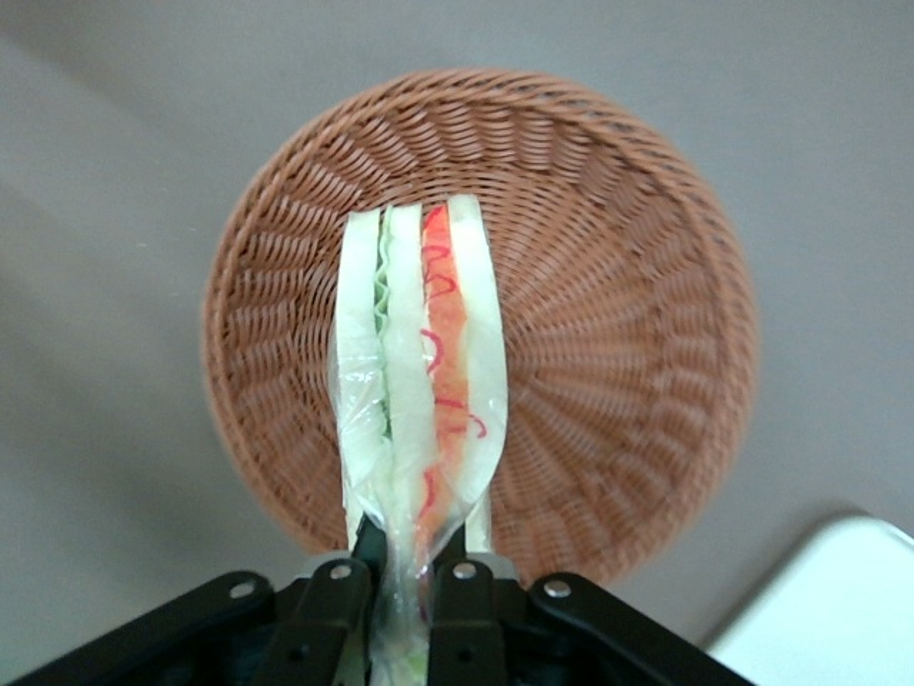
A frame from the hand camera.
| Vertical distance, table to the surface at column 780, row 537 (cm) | 0.0 |
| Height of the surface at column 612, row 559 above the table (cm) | 5.4 |
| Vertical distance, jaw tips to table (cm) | 18.9 |
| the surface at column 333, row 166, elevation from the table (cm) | 4.0 |
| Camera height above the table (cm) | 33.8 |
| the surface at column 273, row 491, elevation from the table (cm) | 5.0 |
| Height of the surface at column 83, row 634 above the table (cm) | 0.0 |
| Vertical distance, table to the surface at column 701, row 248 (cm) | 5.4 |
